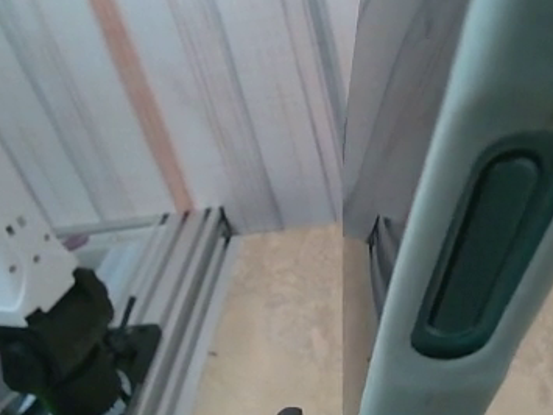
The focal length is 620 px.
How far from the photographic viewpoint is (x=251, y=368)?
1.848 feet

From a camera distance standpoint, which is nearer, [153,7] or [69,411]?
[69,411]

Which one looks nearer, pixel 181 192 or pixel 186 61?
pixel 186 61

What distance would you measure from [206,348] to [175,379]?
4.1 centimetres

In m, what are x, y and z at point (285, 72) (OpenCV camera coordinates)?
(0.012, -0.151, 0.703)

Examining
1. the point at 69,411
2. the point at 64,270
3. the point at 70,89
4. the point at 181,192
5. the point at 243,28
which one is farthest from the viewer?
the point at 181,192

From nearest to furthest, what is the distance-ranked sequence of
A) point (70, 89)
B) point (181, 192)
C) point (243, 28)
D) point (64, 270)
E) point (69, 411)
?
point (64, 270) → point (69, 411) → point (243, 28) → point (70, 89) → point (181, 192)

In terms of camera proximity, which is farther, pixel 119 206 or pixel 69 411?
pixel 119 206

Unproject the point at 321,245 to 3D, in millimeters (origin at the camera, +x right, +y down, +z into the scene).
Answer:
(52, 43, 693)

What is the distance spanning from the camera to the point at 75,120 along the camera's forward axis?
0.78m

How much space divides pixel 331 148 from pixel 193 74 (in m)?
0.18

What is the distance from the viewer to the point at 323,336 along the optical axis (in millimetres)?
573

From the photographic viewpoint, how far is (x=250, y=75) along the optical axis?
2.336 feet

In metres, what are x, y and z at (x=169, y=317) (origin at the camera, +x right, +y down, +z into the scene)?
(-0.111, 0.116, 0.662)

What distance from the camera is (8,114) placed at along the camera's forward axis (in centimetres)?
79.1

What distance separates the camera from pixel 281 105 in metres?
0.73

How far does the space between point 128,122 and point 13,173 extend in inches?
13.46

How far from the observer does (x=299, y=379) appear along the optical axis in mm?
536

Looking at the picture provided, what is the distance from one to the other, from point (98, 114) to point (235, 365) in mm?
370

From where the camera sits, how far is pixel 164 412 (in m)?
0.55

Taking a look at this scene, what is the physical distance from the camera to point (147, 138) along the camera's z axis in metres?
0.78

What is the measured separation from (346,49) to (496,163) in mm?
648
